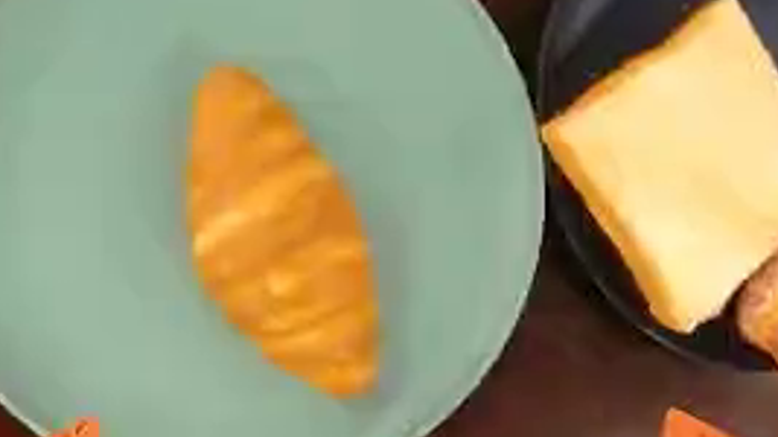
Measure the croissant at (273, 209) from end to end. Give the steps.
Real size ≈ 12.1 cm
Edges: (251, 74), (301, 376)
Apparent size = √((301 − 251)² + (376 − 74)²) = 306 px
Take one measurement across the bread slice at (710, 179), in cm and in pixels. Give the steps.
Real size ≈ 10.8 cm
Edges: (628, 62), (765, 258)
Apparent size = √((765 − 628)² + (258 − 62)²) = 239 px
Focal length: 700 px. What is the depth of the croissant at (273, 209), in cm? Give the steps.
Distance from the camera = focal length × real size / apparent size = 700 × 12.1 / 306 = 27.7 cm
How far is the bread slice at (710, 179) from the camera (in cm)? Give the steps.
Distance from the camera = focal length × real size / apparent size = 700 × 10.8 / 239 = 31.6 cm
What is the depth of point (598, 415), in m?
0.341
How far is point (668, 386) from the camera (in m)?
0.350
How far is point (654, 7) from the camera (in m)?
0.338
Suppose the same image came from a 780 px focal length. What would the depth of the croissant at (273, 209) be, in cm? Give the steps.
Distance from the camera = focal length × real size / apparent size = 780 × 12.1 / 306 = 30.8 cm
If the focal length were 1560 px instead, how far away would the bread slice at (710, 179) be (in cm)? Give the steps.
Distance from the camera = focal length × real size / apparent size = 1560 × 10.8 / 239 = 70.5 cm
